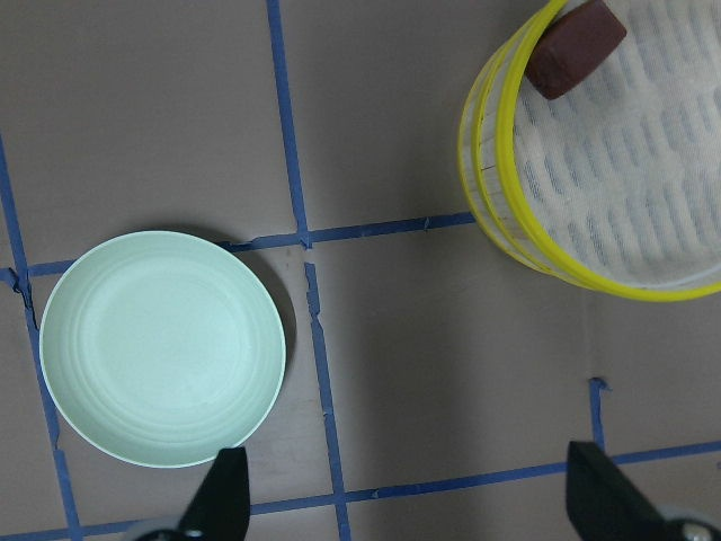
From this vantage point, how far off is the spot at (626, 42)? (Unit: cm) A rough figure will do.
35 cm.
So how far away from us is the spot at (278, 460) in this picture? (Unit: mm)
The camera is 472 mm from the spot at (278, 460).
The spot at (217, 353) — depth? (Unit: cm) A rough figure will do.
Looks like 45 cm.
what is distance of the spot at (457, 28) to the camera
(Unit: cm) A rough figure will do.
Approximately 43 cm.
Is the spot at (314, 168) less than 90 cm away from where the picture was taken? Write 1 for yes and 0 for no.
1
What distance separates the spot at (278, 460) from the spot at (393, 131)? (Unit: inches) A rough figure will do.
Straight line: 12 in.
